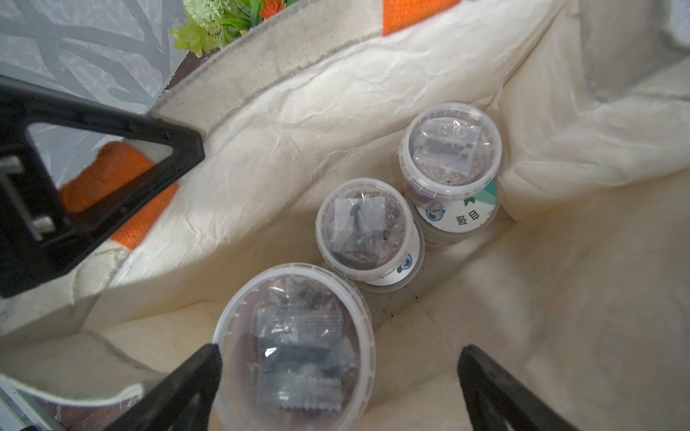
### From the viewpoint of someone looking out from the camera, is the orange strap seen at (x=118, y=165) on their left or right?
left

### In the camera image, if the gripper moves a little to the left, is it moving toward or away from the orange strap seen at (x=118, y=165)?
toward

